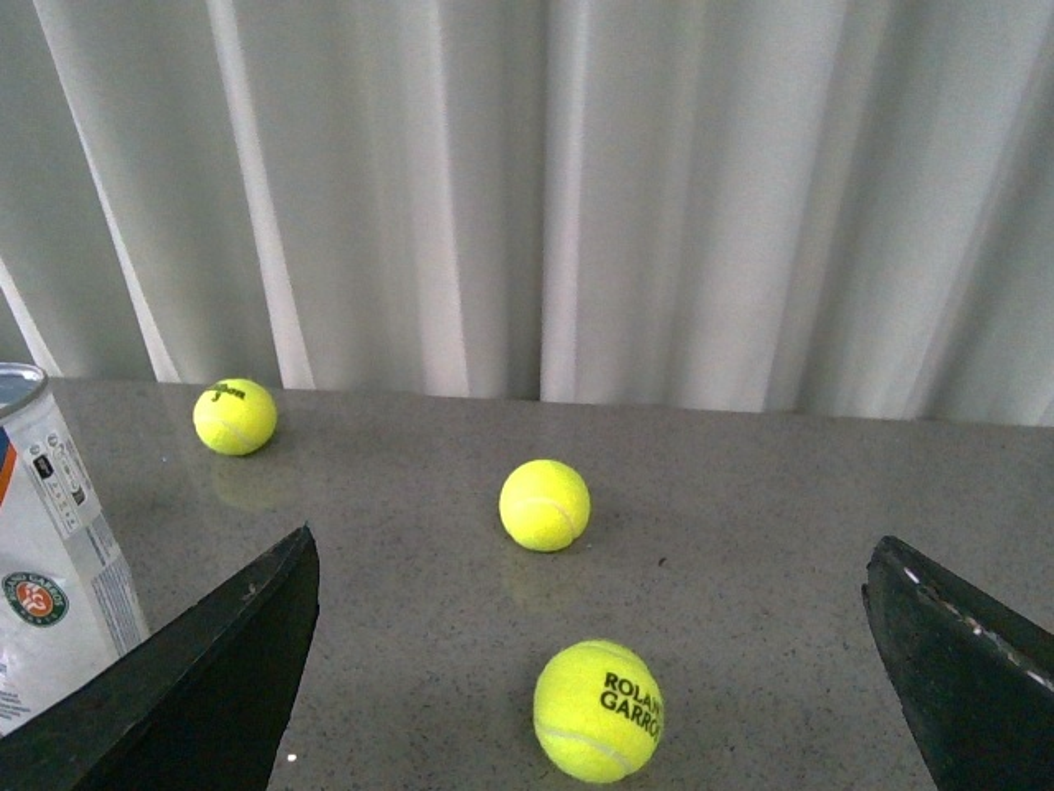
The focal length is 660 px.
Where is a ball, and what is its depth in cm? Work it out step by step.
Pixel: (598, 712)
Edge pixels: (534, 711), (664, 711)
Span in pixels = 664 - 534 = 130 px
Physical span ≈ 6.6 cm
Depth = focal length · physical span / span in pixels = 660 · 6.6 / 130 = 33.5 cm
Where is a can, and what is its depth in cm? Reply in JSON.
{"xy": [51, 546], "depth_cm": 27.0}
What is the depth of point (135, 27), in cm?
54.5
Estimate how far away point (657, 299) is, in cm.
65.2
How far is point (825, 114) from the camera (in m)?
0.536
